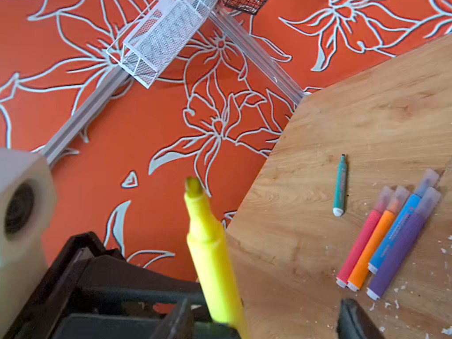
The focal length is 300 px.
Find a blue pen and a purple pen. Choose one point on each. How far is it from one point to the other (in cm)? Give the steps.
Blue pen: at (430, 178), depth ≈ 35.4 cm
Purple pen: at (406, 239), depth ≈ 32.9 cm
Offset across the image ≈ 7.3 cm
Depth offset = 35.4 − 32.9 = 2.5 cm
Straight-line distance = √(offset across the image² + depth offset²) = √(7.3² + 2.5²) = 7.7 cm
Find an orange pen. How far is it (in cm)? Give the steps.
Pixel: (400, 196)
Edges: (351, 289), (404, 187)
Apparent span = √((404 − 351)² + (289 − 187)²) = 115 px
Actual span ≈ 13.5 cm
Depth = focal length × actual span ÷ apparent span = 300 × 13.5 ÷ 115 = 35.2 cm
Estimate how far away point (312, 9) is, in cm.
68.5
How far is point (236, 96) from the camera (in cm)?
87.2
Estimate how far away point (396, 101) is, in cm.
52.1
